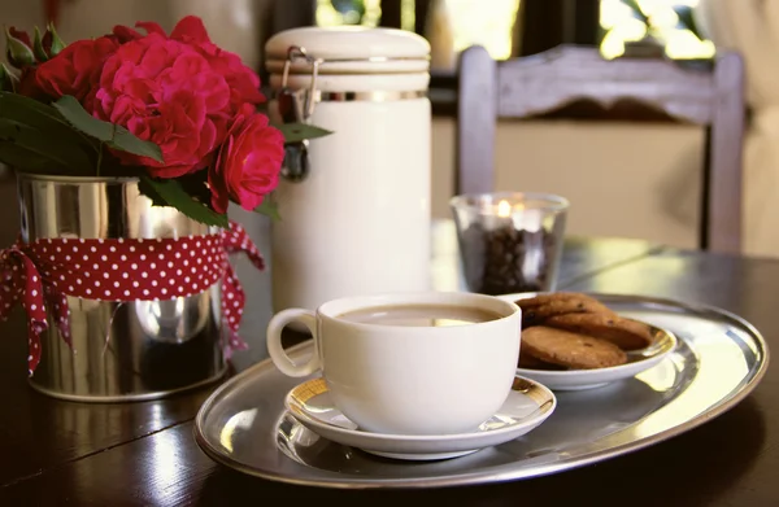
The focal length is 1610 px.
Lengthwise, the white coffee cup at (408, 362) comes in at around 13.1 cm.
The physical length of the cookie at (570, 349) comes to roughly 6.4 cm.
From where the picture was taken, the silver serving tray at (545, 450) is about 87.2 cm away.
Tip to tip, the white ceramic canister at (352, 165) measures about 18.9 cm.
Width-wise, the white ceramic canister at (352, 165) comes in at 10.1 cm.
